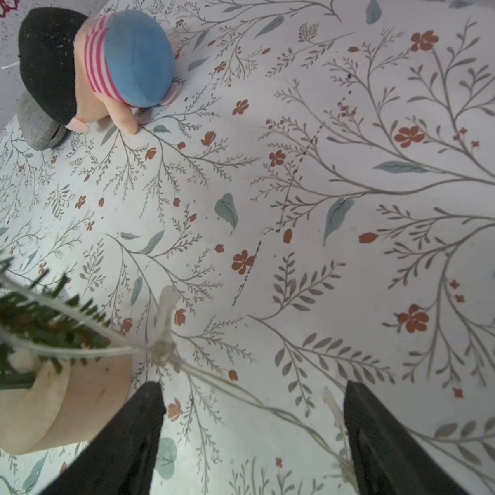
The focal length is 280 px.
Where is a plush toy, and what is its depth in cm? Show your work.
Position in the image: (95, 64)
Edges: (20, 69), (173, 73)
Size in pixels = √((173 - 20)² + (73 - 69)²) = 153 px
Physical size ≈ 16.0 cm
Depth = focal length · physical size / size in pixels = 280 · 16.0 / 153 = 29.3 cm
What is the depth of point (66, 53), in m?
0.29
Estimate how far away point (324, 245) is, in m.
0.18
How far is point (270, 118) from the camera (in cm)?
23.8
